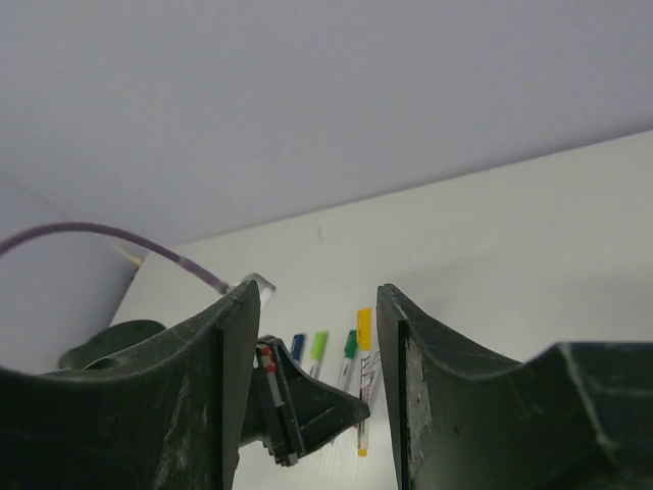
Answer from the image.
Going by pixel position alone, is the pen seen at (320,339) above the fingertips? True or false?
false

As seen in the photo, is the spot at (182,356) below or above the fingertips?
below

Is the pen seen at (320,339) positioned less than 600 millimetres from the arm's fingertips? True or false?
true

